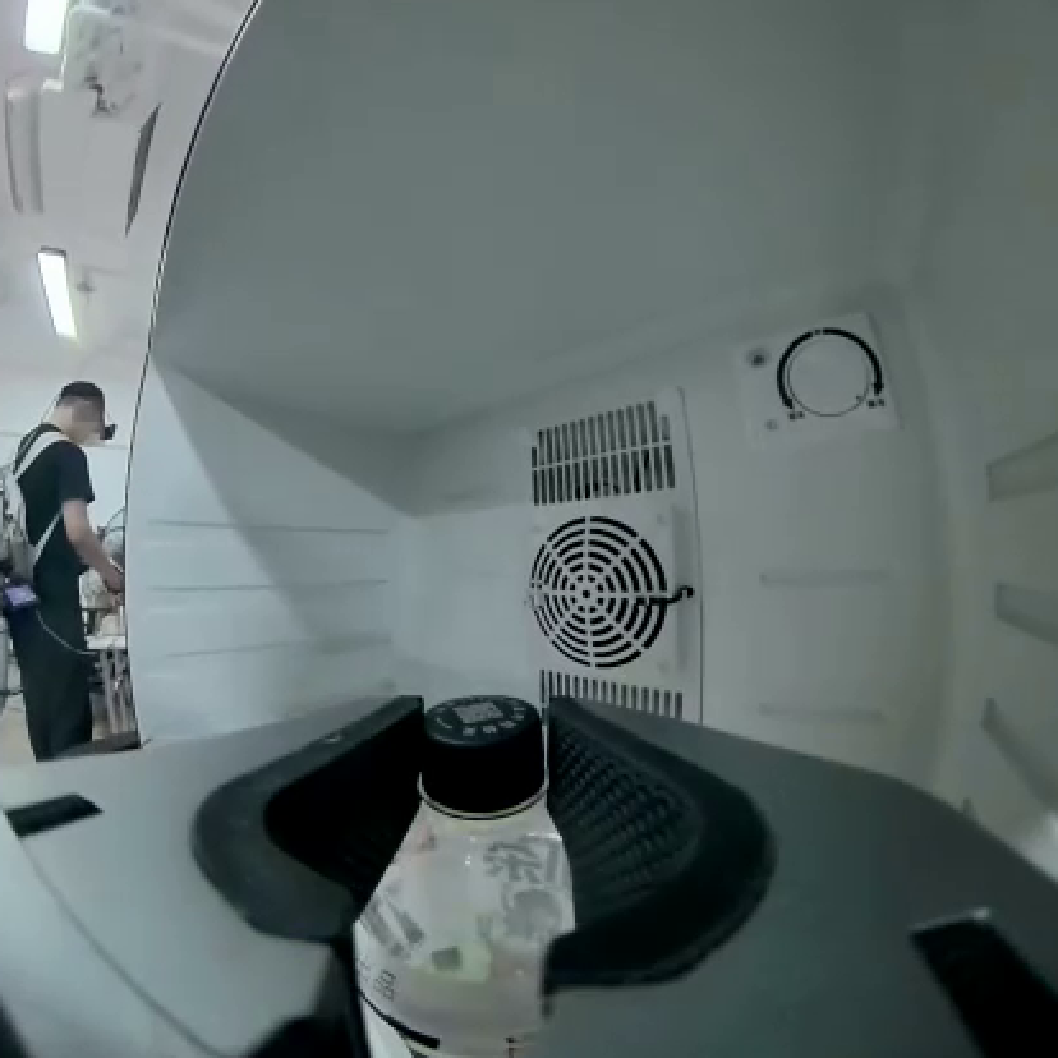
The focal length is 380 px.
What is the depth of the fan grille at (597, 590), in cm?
21.1
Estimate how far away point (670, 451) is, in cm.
18.7
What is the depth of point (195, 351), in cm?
18.3
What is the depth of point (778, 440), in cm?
15.2
